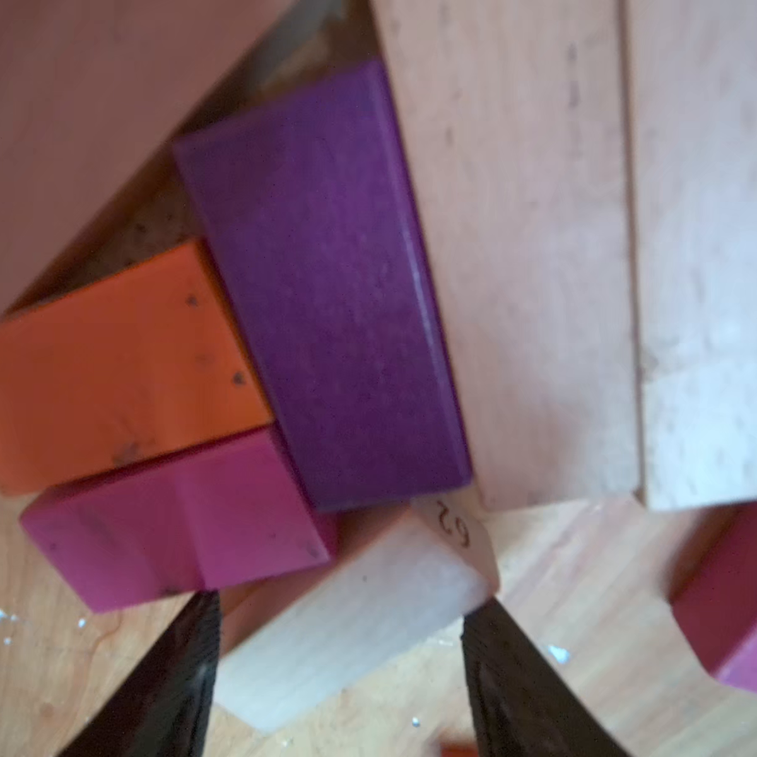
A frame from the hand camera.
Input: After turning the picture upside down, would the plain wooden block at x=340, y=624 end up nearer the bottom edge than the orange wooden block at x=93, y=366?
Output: no
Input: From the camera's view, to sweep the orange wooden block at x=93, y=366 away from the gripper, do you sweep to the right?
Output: no
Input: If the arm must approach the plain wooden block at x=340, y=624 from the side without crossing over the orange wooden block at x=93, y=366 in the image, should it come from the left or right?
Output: right
